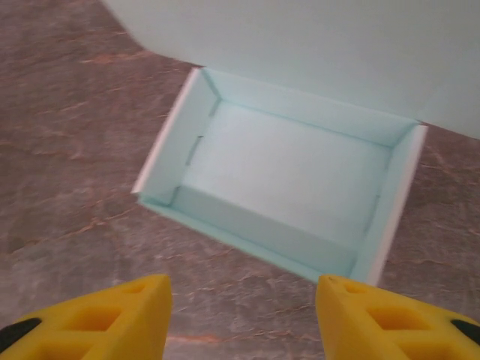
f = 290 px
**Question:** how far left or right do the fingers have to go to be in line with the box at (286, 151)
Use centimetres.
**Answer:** right by 3.2 cm

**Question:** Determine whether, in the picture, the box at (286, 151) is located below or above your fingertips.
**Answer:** above

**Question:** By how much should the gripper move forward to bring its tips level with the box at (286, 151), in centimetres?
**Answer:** about 14.1 cm

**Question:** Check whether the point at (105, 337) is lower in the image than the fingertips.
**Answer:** yes

